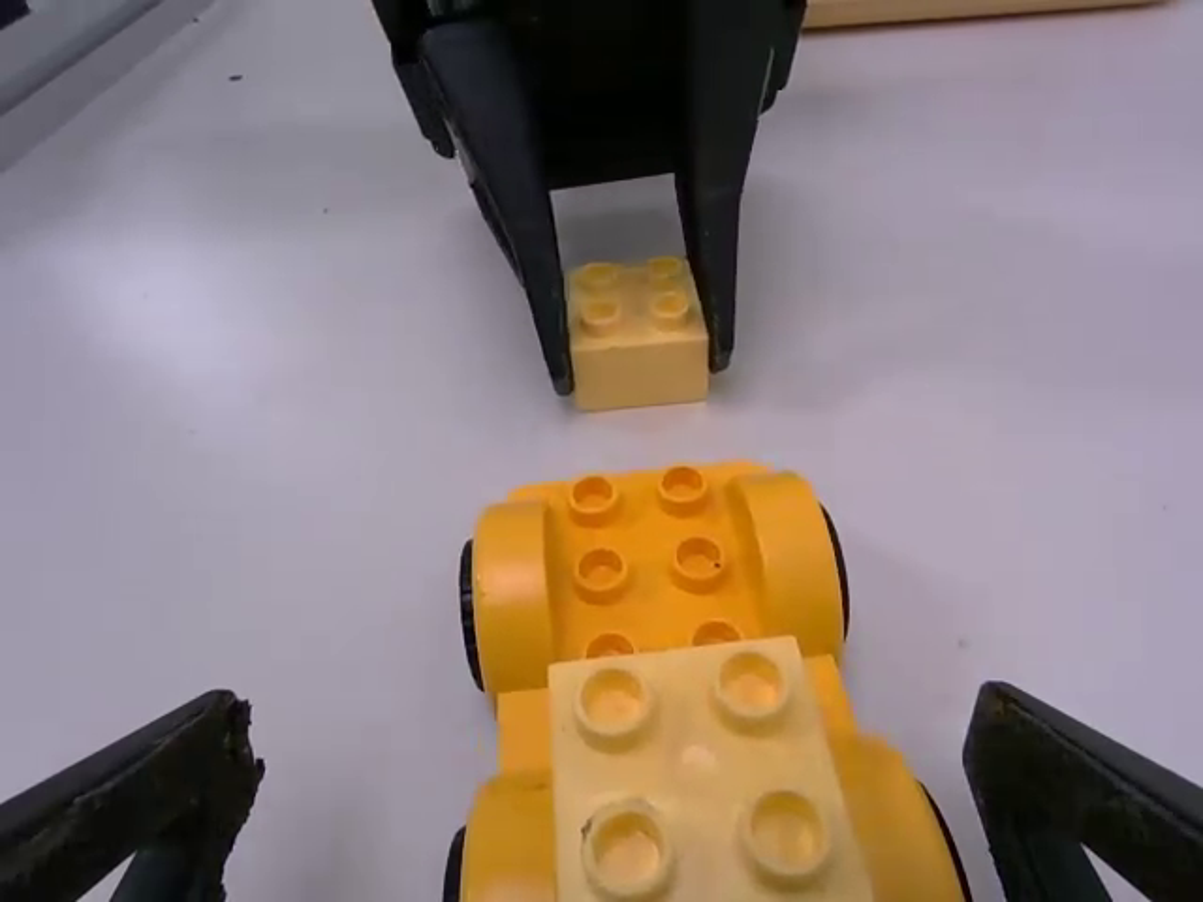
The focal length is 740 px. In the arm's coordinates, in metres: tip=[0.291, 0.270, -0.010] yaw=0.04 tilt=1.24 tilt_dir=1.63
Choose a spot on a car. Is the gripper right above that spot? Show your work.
Car: pixel (792, 562)
Spot straight below the gripper: (609, 729)
Error right in the picture ≈ 0.028 m
Error up in the picture ≈ 0.025 m
Picture right, in the arm's axes = (cos(yaw), sin(yaw)) = (cos(0.04), sin(0.04)) = (0.999, 0.040)
Picture up, in the arm's axes = (-sin(yaw), cos(yaw)) = (-0.040, 0.999)
Move = error right · picture right + error up · picture up = 0.028 · (0.999, 0.040) + 0.025 · (-0.040, 0.999) = (0.027, 0.026) m
Goal = tip + move = (0.291, 0.270) + (0.027, 0.026) = (0.318, 0.296) m
Length of the move = √(0.027² + 0.026²) = 0.037 m
Lined up (within 0.02 m)? 0.037 ≥ 0.02, so no
